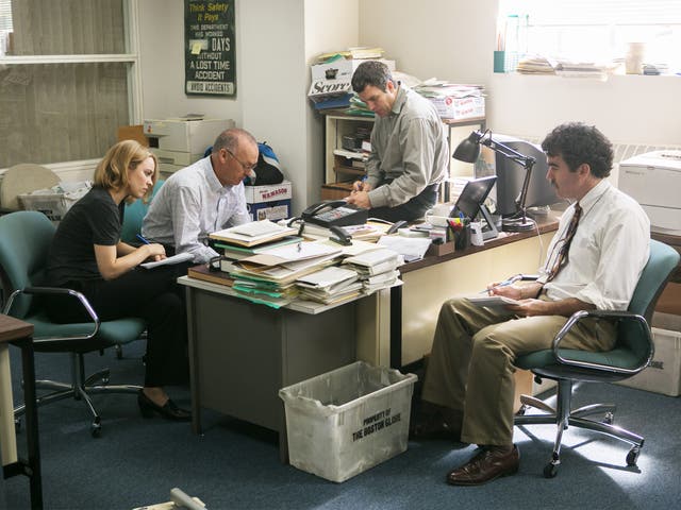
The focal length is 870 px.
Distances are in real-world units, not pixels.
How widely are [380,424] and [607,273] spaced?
0.98 meters

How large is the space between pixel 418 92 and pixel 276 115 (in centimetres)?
106

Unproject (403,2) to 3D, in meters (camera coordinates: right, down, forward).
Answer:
(0.40, -1.61, 5.52)

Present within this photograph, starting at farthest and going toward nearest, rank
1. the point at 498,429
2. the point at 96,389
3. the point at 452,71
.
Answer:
the point at 452,71 → the point at 96,389 → the point at 498,429

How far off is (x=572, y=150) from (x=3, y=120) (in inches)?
153

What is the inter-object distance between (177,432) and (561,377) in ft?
4.99

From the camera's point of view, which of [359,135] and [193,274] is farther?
[359,135]

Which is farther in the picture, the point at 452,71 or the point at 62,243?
the point at 452,71

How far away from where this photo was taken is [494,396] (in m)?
3.06

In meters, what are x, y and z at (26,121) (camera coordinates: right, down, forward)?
(-2.08, -0.88, 5.74)

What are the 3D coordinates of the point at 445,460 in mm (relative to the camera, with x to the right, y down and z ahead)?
(392, 771, 3250)

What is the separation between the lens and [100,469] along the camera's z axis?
3.18 meters

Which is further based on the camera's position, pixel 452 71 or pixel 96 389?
pixel 452 71

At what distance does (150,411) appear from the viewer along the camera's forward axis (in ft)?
11.9

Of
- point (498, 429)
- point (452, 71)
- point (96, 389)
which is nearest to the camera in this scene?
point (498, 429)

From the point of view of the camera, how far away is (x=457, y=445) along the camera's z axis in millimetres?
3377

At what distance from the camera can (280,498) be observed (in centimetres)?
296

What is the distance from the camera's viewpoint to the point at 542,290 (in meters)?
3.37

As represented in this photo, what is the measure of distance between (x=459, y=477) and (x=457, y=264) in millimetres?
1026

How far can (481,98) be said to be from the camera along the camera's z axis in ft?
16.9

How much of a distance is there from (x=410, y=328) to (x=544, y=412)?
679 mm

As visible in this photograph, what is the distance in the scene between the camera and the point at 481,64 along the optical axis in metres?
5.24

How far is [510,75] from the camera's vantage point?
5113 mm
